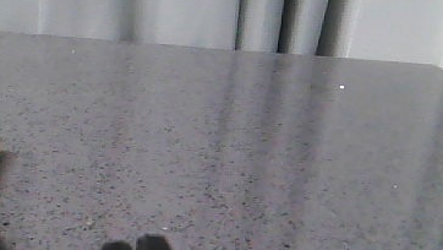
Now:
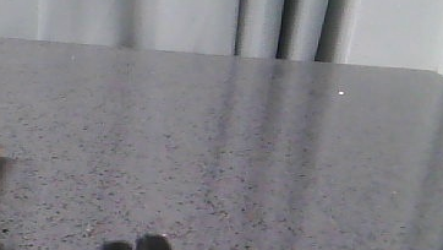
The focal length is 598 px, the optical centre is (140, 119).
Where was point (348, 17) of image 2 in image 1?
[349, 12]
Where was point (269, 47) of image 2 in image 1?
[270, 41]
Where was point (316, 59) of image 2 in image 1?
[317, 53]
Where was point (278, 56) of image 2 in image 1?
[279, 51]
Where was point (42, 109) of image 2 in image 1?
[42, 103]
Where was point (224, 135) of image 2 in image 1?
[225, 129]
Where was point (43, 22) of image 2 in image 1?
[43, 16]
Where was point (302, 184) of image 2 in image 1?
[303, 178]
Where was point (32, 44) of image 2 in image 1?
[32, 39]
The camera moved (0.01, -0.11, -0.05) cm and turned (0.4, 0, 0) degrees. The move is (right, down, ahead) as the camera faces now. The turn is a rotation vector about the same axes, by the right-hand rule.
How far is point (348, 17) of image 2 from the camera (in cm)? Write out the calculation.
Match in image 1: (349, 12)
Lens distortion: small
Without the rotation = (349, 12) rotated by (-0.4, 0, 0) degrees = (349, 16)
Parallax in x = 349 - 348 = 1 px, too small to triangulate
Estimated depth: about 70.3 cm
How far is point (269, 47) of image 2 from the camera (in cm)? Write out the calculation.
Match in image 1: (270, 41)
Lens distortion: small
Without the rotation = (270, 41) rotated by (-0.4, 0, 0) degrees = (270, 45)
Parallax in y = 45 - 47 = -2 px, too small to triangulate
Estimated depth: about 71.4 cm
